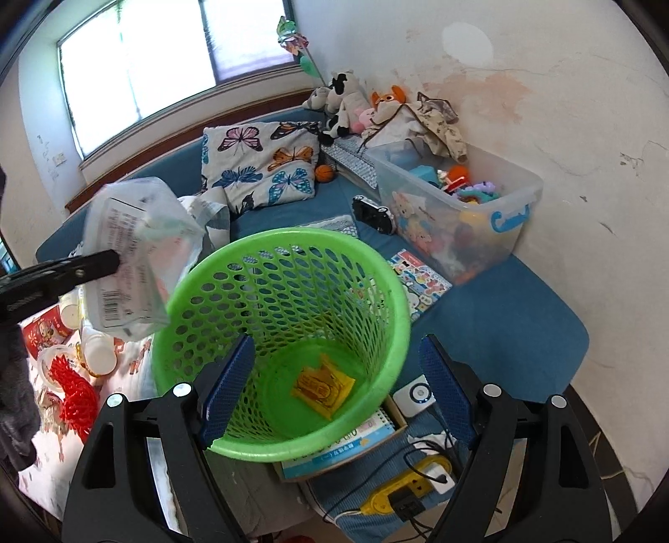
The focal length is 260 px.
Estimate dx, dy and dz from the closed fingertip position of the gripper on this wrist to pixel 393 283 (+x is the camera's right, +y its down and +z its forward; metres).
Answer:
(0.053, -0.023, 0.112)

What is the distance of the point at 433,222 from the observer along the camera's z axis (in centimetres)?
56.3

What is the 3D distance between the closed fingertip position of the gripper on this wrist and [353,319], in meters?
0.246

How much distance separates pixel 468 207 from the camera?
0.420 meters

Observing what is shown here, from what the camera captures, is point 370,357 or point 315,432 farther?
point 370,357

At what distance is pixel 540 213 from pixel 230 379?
73.9 centimetres

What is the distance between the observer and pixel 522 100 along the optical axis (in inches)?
16.14

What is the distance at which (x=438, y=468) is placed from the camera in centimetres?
29.6

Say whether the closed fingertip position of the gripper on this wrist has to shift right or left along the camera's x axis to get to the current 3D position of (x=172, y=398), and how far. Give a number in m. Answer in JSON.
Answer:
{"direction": "left", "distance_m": 0.054}

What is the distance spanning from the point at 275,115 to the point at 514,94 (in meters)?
1.134

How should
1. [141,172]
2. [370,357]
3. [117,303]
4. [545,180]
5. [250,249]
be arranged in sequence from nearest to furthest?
[117,303]
[250,249]
[370,357]
[545,180]
[141,172]

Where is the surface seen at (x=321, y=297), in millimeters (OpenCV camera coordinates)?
(-23, 41, 383)

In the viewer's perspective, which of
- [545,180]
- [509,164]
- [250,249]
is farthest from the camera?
[509,164]

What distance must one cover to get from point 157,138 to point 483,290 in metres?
2.212

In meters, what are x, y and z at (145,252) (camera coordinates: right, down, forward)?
(-0.132, -0.012, 0.142)

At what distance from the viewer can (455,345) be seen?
48.3 centimetres

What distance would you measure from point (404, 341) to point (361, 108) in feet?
3.696

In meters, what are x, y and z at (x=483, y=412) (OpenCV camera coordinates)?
(0.047, 0.046, 0.064)

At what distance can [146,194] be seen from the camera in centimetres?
13.6

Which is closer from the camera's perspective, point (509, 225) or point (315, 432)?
point (315, 432)

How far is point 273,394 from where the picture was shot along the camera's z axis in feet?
1.313

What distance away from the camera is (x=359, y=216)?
2.824ft

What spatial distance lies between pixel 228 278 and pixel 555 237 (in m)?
0.735

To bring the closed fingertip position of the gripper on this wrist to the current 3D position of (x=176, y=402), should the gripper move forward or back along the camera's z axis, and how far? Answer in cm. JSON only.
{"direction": "back", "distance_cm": 6.7}

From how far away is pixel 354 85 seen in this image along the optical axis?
3.220ft

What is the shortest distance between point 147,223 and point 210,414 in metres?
0.131
